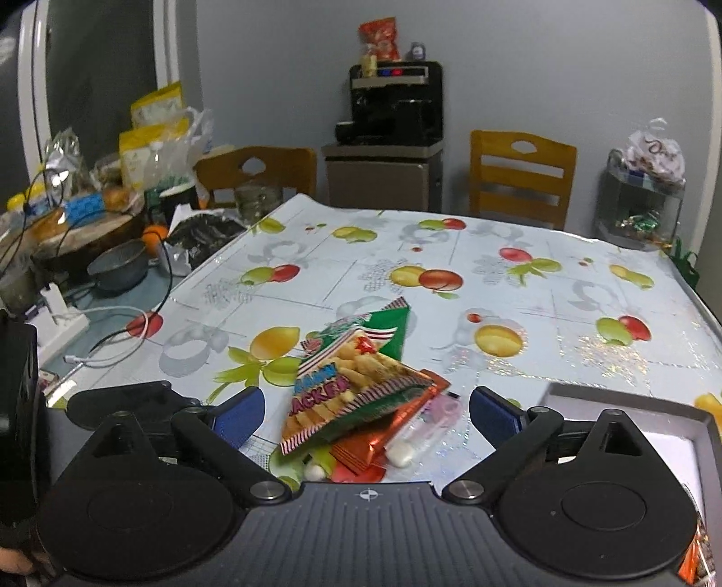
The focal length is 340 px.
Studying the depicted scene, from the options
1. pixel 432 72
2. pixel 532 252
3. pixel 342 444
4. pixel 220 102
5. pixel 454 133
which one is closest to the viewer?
pixel 342 444

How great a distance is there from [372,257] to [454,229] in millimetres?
185

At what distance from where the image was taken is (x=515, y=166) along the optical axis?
1.183 meters

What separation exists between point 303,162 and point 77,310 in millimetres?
572

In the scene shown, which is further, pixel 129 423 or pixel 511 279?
pixel 511 279

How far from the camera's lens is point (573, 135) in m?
1.055

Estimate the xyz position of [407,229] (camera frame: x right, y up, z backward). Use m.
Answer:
(0.073, 0.148, -0.605)

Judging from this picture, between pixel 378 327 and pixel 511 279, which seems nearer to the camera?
pixel 378 327

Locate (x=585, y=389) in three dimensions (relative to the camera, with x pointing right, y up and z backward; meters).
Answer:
(0.179, -0.065, -0.230)

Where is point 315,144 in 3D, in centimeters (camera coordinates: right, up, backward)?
(-25.3, 81.1, -149.6)

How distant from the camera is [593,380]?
28.0 centimetres

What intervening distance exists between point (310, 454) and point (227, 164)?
86.7cm

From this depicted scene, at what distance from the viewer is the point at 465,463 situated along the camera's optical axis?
0.230 m

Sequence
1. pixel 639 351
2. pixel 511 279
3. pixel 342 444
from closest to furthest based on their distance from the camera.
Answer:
pixel 342 444 → pixel 639 351 → pixel 511 279

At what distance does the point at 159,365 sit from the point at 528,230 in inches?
25.69

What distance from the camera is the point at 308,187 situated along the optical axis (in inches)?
29.28

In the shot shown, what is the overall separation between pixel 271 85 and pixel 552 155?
120.4cm

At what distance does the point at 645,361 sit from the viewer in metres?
0.287

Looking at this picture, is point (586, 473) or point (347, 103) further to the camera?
point (347, 103)

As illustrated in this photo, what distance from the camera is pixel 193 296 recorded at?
455mm

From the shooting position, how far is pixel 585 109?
966 mm

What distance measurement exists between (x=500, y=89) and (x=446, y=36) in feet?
1.057

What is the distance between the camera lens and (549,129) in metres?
1.089
